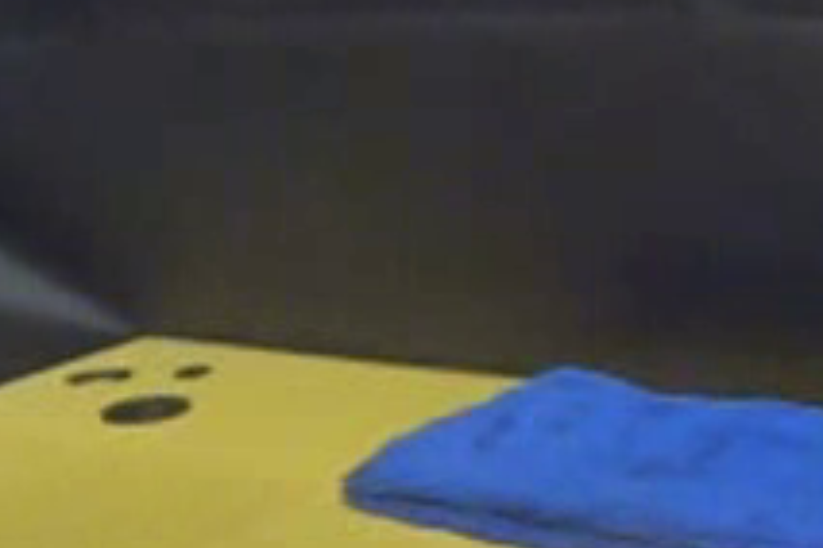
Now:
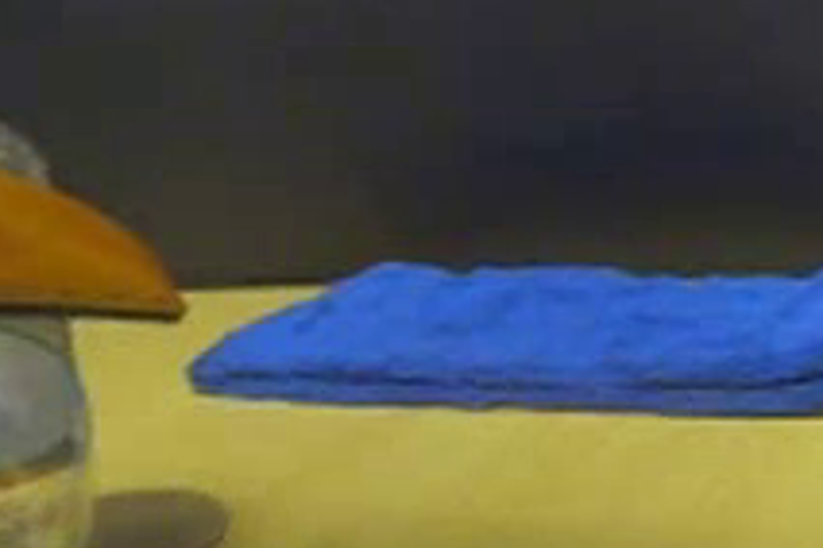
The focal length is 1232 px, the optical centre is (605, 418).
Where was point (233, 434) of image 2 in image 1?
out of view
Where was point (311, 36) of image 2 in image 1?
[537, 103]
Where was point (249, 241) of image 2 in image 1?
[425, 319]
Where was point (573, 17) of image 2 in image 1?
out of view
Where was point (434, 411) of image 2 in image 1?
out of view
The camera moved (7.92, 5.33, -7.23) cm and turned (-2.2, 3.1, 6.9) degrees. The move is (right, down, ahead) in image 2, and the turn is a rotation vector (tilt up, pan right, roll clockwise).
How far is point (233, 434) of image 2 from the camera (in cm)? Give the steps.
Same point in image 1: out of view, so can't triangulate
Estimated depth ~ 57.9 cm
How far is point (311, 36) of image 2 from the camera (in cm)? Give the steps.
Same point in image 1: (537, 103)
Lens distortion: too large to triangulate
Estimated depth ~ 66.1 cm
